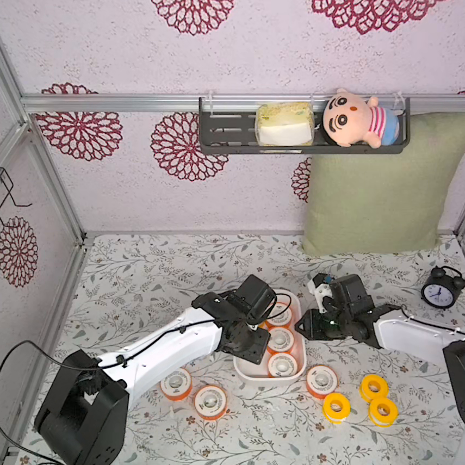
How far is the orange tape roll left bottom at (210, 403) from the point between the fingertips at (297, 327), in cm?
26.5
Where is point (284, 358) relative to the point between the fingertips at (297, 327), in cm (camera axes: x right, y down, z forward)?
-3.1, 7.0, -1.8
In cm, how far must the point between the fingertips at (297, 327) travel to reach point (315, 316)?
10.6
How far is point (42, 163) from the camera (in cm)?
105.2
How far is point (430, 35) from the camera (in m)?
0.865
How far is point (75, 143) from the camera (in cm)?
104.7
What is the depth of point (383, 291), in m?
1.110
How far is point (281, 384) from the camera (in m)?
0.928
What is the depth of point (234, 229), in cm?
127.1
